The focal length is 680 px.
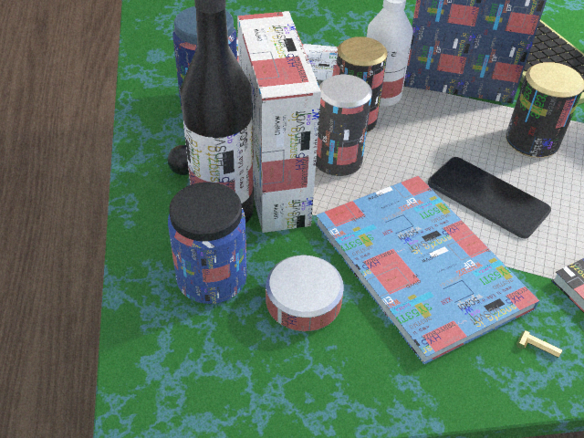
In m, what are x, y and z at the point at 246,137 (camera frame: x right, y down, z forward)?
(-0.050, -0.090, 0.756)

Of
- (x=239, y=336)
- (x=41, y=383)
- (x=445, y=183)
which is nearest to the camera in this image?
(x=239, y=336)

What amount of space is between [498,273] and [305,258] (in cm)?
22.3

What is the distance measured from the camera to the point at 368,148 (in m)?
0.954

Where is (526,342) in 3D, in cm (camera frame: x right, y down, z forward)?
(25.0, 13.2, 73.6)

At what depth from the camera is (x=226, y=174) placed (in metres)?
0.773

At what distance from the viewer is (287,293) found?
2.414ft

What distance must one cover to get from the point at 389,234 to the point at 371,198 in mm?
63

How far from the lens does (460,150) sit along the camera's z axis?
95.7 centimetres

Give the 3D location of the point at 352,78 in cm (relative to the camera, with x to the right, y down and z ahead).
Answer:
(7.6, -17.6, 85.9)

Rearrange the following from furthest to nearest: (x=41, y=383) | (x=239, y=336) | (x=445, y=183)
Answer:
(x=41, y=383)
(x=445, y=183)
(x=239, y=336)

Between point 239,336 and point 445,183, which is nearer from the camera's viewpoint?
point 239,336

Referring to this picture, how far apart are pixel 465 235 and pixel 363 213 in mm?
125

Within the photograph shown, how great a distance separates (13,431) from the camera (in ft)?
4.408

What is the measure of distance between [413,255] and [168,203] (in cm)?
31.4

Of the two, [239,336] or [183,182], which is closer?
[239,336]

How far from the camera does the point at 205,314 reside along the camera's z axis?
0.756 meters

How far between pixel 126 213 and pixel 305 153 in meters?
0.252

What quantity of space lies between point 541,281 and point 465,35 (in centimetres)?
37.4

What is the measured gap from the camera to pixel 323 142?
87.8cm

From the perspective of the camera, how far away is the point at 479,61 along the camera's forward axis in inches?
39.17

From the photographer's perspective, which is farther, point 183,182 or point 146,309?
point 183,182

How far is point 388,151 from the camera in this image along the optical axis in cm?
95.0
